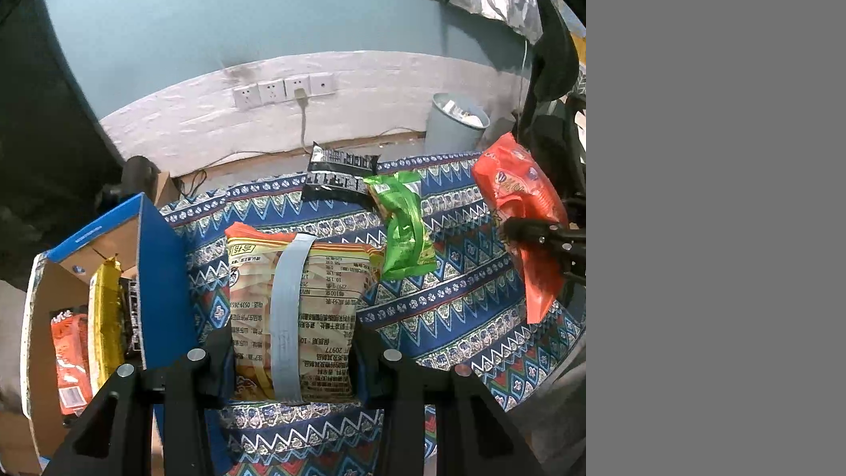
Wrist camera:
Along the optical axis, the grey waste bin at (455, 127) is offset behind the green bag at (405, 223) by 38.1 centimeters.
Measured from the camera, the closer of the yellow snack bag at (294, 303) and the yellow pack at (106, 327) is the yellow snack bag.
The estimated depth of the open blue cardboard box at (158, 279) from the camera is 21.9 centimeters.
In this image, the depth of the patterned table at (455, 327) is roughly 23.9 centimeters.
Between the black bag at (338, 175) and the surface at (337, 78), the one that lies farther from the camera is the surface at (337, 78).
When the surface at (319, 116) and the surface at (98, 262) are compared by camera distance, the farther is the surface at (319, 116).
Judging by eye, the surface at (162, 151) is 81.0 centimeters from the camera.
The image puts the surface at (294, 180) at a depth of 35.1 centimeters.
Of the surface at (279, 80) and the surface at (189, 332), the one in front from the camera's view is the surface at (189, 332).
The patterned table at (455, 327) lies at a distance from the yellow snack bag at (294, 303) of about 26.5 centimeters.
